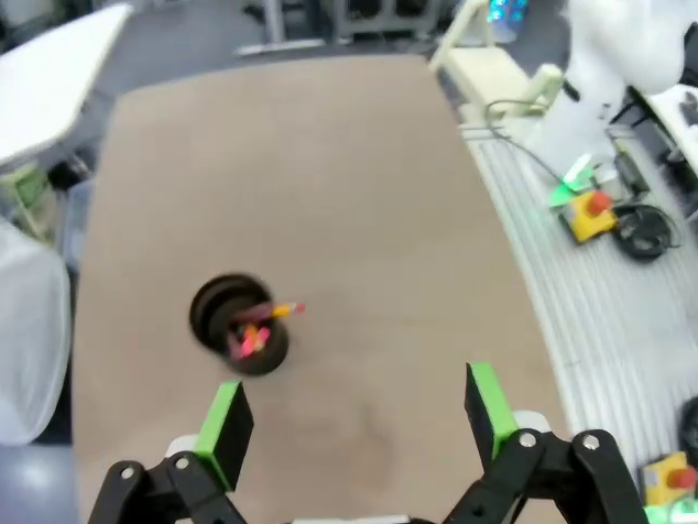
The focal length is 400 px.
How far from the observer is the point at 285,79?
2.151ft

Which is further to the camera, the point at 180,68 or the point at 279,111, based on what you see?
the point at 180,68

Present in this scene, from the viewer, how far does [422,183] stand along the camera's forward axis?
0.55 m

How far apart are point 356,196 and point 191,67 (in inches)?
87.19

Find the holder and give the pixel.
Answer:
[240,327]

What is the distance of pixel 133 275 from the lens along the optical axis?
0.48m

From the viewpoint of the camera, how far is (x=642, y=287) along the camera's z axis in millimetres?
629

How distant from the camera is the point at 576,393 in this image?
0.54 metres

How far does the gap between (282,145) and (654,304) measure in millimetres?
739

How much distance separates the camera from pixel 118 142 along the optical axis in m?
0.59

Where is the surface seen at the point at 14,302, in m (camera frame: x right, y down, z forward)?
(-0.482, 0.055, 0.430)

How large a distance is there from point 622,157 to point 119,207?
996 mm

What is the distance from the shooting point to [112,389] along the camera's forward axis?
0.41 m

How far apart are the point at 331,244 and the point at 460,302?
0.17 meters

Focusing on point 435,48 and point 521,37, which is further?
point 521,37

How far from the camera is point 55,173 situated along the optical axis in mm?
1694

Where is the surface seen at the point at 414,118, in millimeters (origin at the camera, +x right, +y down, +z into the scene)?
(106, -233, 615)

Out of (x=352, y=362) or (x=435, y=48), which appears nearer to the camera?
(x=352, y=362)
